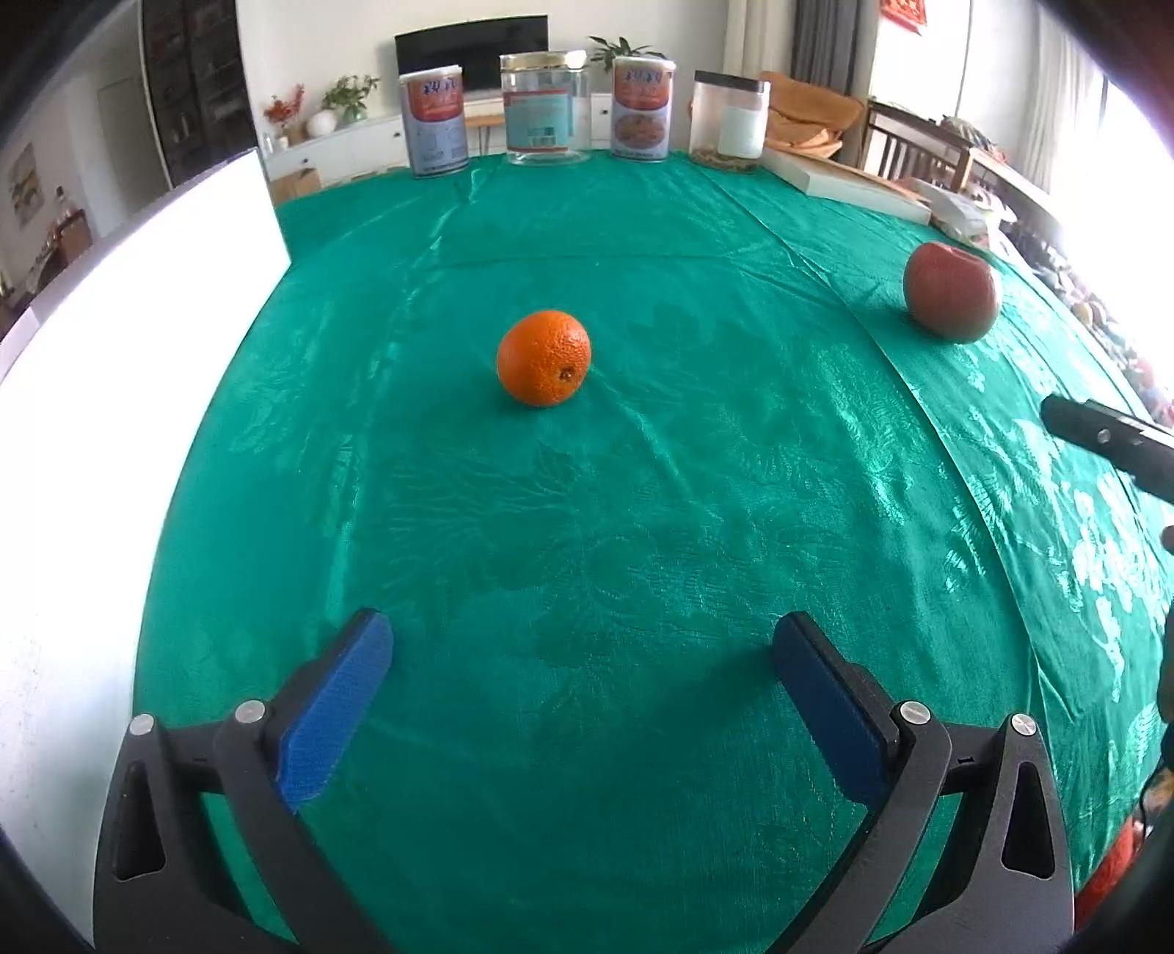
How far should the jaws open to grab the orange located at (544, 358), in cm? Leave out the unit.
3.3
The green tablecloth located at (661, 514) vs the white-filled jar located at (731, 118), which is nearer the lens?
green tablecloth
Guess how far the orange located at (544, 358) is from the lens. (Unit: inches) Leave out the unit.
5.5
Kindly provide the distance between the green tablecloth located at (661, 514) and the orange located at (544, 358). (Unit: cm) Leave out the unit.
6.1
